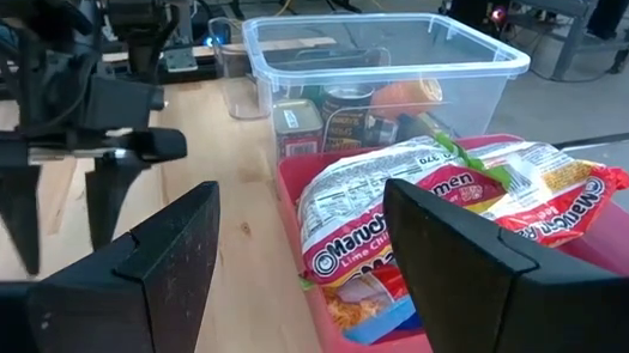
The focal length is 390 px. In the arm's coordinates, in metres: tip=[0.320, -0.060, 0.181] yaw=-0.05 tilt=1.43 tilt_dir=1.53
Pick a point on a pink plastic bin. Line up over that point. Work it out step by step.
Pink plastic bin: at (628, 257)
Going straight down, the gripper lands: below the picture
Error right in the picture ~ 0.269 m
Error up in the picture ~ 0.142 m
Picture right, in the arm's axes = (cos(yaw), sin(yaw)) = (cos(-0.05), sin(-0.05)) = (0.999, -0.050)
Picture up, in the arm's axes = (-sin(yaw), cos(yaw)) = (0.050, 0.999)
Move = error right * picture right + error up * picture up = 0.269 * (0.999, -0.050) + 0.142 * (0.050, 0.999) = (0.276, 0.128) m
Target = tip + move = (0.320, -0.060) + (0.276, 0.128) = (0.596, 0.068) m
Distance to move = sqrt(0.276**2 + 0.128**2) = 0.304 m
Lined up already (within 0.02 m)? 0.304 >= 0.02, so no
